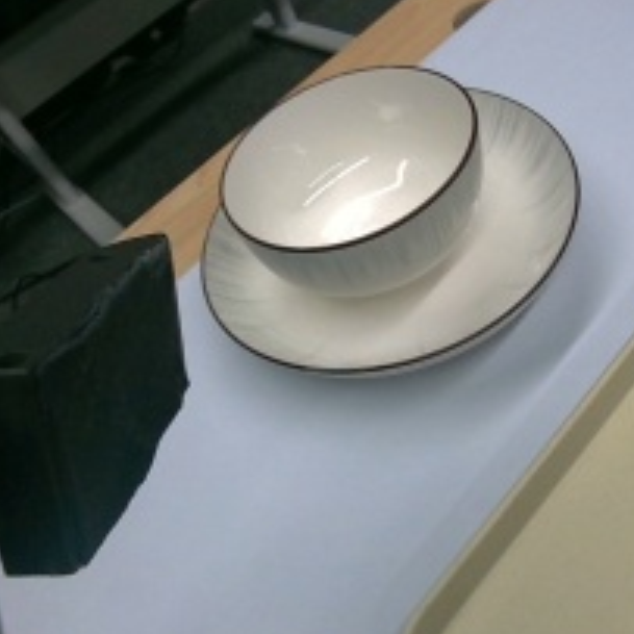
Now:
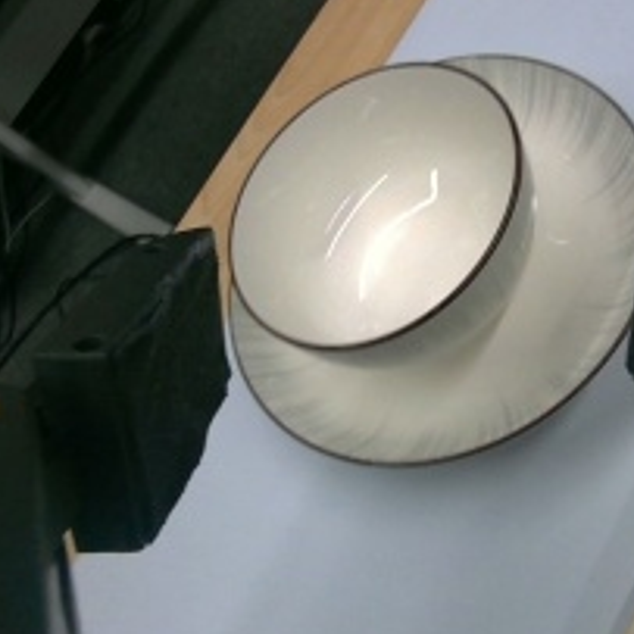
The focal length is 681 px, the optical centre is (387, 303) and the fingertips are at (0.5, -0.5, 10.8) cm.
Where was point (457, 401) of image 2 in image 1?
[389, 341]
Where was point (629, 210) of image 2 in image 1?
[553, 220]
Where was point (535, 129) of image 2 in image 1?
[496, 152]
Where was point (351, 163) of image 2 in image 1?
[340, 141]
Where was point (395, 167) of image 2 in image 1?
[375, 152]
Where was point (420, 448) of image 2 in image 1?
[353, 363]
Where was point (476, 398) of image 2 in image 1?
[404, 341]
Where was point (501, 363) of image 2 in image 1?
[429, 320]
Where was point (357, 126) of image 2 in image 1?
[352, 112]
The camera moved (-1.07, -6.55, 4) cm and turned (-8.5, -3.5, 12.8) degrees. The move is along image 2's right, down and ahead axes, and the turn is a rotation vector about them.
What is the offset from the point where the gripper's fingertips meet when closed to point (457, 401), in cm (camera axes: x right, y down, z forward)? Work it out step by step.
Same point in image 1: (389, 341)
Lens distortion: small
Without the rotation = (389, 341) rotated by (8.5, 3.5, -12.8) degrees = (428, 234)
Disparity in y = 234 - 401 = -167 px
Pixels from centre = 234 - 303 = -69 px
Depth = (focal length * move down - pixels from centre * move ahead) / disparity = (681 * (-6.55) - (-69) * 4) / (-167) = (-4460.55 - (-276)) / (-167) = -4184.55 / (-167) = 25.1 cm
Right of the camera = (x - centre x) * depth / focal length = (457 - 387) * 25.1 / 681 = 2.6 cm
Down from the camera = (y - centre y) * depth / focal length = (401 - 303) * 25.1 / 681 = 3.6 cm
Offset = (right, down, depth) - fingertips = (2.6, 3.6, 25.1) - (0.5, -0.5, 10.8) = (2.1, 4.1, 14.3) cm
Would the fingertips close on that exact spot? no
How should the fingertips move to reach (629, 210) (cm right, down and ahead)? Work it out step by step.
Same point in image 1: (553, 220)
Lens distortion: small
Without the rotation = (553, 220) rotated by (8.5, 3.5, -12.8) degrees = (569, 71)
Disparity in y = 71 - 210 = -139 px
Pixels from centre = 71 - 303 = -232 px
Depth = (focal length * move down - pixels from centre * move ahead) / disparity = (681 * (-6.55) - (-232) * 4) / (-139) = (-4460.55 - (-928)) / (-139) = -3532.55 / (-139) = 25.4 cm
Right of the camera = (x - centre x) * depth / focal length = (629 - 387) * 25.4 / 681 = 9.0 cm
Down from the camera = (y - centre y) * depth / focal length = (210 - 303) * 25.4 / 681 = -3.5 cm
Offset = (right, down, depth) - fingertips = (9.0, -3.5, 25.4) - (0.5, -0.5, 10.8) = (8.5, -3.0, 14.6) cm
Would the fingertips close on that exact spot? no
